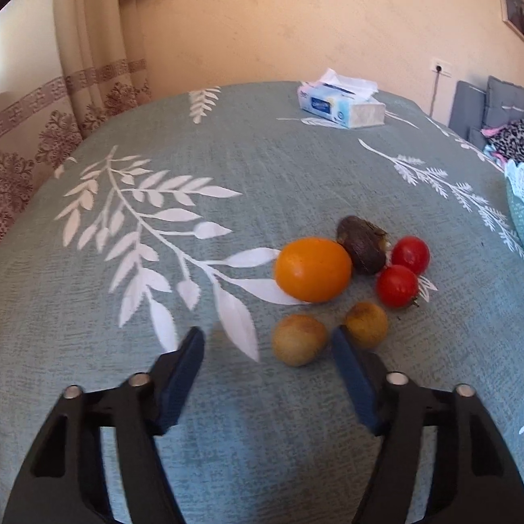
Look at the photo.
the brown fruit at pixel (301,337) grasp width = 2.4 cm.
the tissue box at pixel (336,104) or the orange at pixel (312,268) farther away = The tissue box.
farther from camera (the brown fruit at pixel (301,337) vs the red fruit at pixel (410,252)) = The red fruit.
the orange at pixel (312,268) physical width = 4.3 cm.
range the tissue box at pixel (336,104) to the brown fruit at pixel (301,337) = 34.2 cm.
